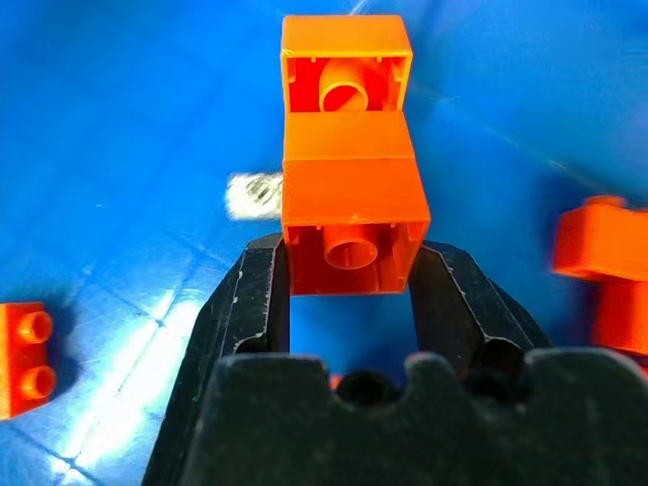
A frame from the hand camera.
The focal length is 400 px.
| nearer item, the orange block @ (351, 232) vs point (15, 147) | the orange block @ (351, 232) |
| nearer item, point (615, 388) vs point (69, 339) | point (615, 388) |
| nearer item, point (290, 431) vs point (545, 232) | point (290, 431) |
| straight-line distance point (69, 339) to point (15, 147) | 7 cm |
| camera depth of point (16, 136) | 13 cm |
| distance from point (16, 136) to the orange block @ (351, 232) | 12 cm |
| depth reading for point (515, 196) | 13 cm |
